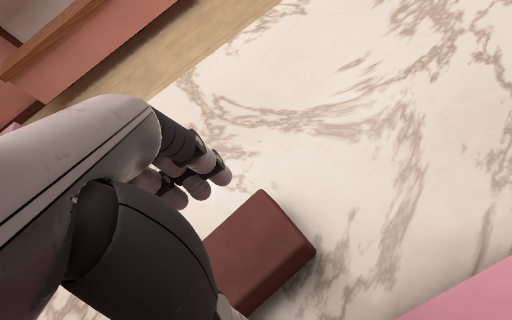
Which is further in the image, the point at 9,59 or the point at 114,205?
the point at 9,59

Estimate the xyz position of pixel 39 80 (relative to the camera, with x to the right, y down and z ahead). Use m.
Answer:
(-1.885, -0.692, 2.639)

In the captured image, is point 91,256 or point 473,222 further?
point 473,222

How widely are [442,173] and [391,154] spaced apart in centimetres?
6.1

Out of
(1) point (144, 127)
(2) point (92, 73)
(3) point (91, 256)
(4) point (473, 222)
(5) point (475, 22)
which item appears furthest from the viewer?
(2) point (92, 73)

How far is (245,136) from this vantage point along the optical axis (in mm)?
525

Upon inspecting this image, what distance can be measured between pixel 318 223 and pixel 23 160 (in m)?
0.349

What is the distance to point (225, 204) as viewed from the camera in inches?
18.59

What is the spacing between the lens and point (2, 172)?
75 millimetres

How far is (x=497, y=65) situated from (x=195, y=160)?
15.85 inches

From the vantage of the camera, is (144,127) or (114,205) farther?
(144,127)

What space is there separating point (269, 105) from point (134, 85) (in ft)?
7.473

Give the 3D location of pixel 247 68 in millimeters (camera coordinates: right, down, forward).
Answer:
(-17, -186, 617)

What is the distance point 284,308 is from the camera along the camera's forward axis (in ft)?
1.172

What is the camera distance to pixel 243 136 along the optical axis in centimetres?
52.7

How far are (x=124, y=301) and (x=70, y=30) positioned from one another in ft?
9.826

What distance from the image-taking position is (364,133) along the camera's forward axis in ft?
1.387

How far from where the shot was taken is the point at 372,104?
440 mm

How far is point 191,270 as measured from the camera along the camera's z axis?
10.9 cm

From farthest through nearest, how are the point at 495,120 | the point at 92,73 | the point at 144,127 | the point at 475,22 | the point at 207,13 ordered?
the point at 92,73 → the point at 207,13 → the point at 475,22 → the point at 495,120 → the point at 144,127

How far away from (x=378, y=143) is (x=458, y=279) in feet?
0.591

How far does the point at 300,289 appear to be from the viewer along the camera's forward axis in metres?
0.360

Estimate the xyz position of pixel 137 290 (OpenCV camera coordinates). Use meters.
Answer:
(-0.038, 0.042, 0.097)
